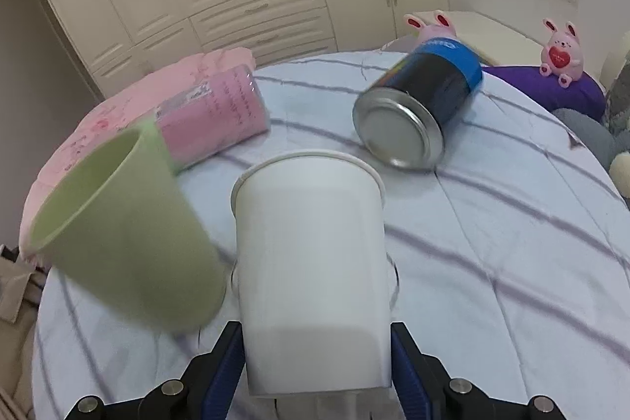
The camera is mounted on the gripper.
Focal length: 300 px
- I'm curious how wide the white cup is.
- 2.2 inches
- Distance of the white cup at pixel (313,270) relative to the blue can at pixel (423,108)?
- 4.7 inches
- Tell me the distance from the viewpoint to the white cup.
- 3.8 inches
